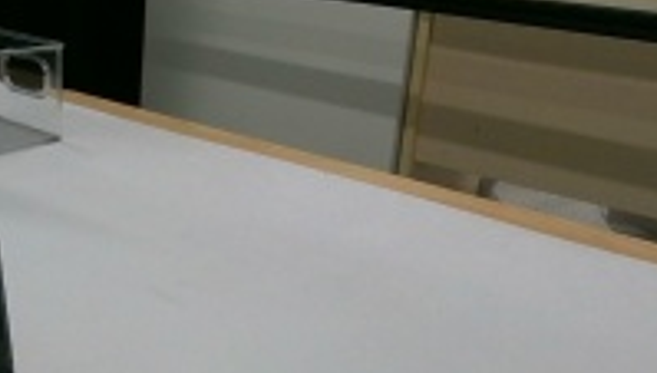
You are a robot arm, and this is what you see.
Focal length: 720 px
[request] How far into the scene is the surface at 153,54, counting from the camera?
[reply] 1.93 m
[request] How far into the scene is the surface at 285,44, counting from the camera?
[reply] 1.72 m
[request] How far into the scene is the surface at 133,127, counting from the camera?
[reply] 0.60 m
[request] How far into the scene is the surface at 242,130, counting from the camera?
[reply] 1.85 m
